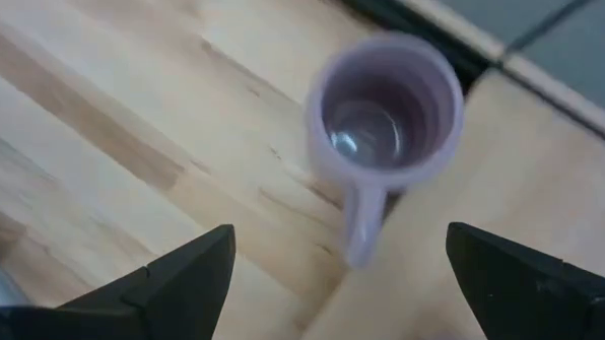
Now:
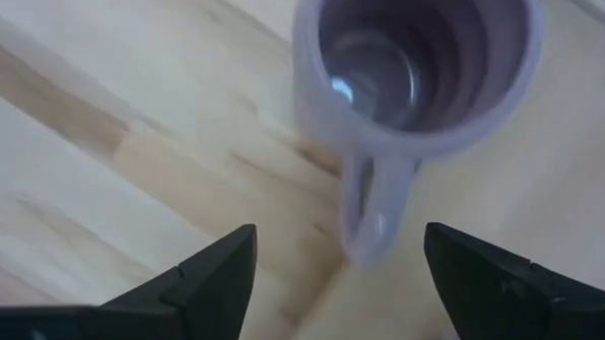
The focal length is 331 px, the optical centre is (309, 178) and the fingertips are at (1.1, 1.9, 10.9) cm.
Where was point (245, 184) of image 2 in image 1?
[269, 214]
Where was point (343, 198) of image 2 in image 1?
[344, 224]
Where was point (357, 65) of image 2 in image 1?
[354, 125]
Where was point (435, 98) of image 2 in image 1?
[414, 145]
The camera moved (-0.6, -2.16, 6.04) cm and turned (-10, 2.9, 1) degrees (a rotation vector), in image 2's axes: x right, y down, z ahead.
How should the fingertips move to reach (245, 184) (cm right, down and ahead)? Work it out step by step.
Match in image 1: (269, 214)
Lens distortion: small
With the camera's turn undone = (269, 214) rotated by (10, -2.9, -1) degrees = (252, 157)
Disparity in y = 157 - 184 = -27 px
Pixels from centre = 157 - 178 = -21 px
Depth = (focal length × move down - pixels from centre × move ahead) / disparity = (331 × (-2.16) - (-21) × 6.04) / (-27) = (-714.96 - (-126.84)) / (-27) = -588.12 / (-27) = 21.8 cm
Right of the camera = (x - centre x) × depth / focal length = (245 - 309) × 21.8 / 331 = -4.2 cm
Down from the camera = (y - centre y) × depth / focal length = (184 - 178) × 21.8 / 331 = 0.4 cm
From the fingertips = (right, down, depth) - fingertips = (-4.2, 0.4, 21.8) - (1.1, 1.9, 10.9) = (-5.3, -1.5, 10.9) cm
Between the fingers? no
